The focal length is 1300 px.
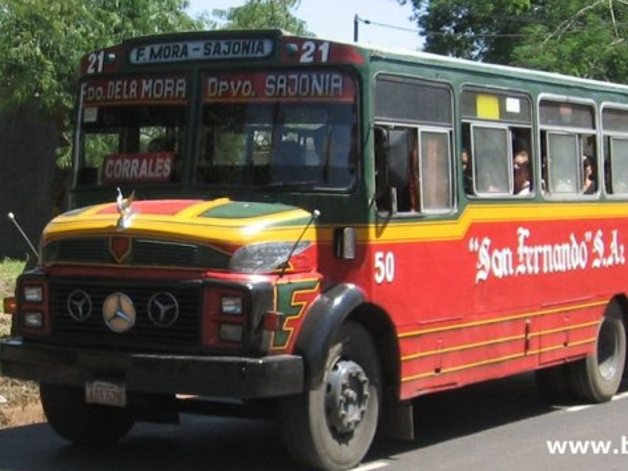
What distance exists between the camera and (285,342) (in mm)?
8055

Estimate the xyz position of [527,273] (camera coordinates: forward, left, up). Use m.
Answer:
(10.64, -1.75, -0.31)

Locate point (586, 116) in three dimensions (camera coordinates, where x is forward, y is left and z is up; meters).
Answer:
(11.76, -2.47, 1.08)

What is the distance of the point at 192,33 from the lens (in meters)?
9.14

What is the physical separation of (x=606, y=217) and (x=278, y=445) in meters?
4.06

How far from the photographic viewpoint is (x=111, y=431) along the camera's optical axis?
9681 mm

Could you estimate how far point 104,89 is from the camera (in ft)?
31.3

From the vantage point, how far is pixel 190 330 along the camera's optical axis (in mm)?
8115

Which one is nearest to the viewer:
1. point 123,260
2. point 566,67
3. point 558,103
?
point 123,260

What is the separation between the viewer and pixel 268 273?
318 inches

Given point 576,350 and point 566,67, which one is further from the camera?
point 566,67

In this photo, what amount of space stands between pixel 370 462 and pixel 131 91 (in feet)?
10.3

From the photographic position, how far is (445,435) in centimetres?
1036

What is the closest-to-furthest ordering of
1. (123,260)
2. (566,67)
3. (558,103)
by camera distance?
(123,260) → (558,103) → (566,67)

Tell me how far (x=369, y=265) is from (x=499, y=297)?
1.96 metres

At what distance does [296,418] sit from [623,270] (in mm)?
5155

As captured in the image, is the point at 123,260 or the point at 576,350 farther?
the point at 576,350

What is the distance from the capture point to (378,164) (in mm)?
8702

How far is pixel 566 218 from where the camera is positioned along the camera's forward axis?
37.0 ft

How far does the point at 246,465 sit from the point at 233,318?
4.82 feet

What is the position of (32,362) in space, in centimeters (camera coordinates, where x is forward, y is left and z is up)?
(863, 184, -83)

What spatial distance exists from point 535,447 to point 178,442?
270 centimetres

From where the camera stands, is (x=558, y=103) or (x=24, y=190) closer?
(x=558, y=103)
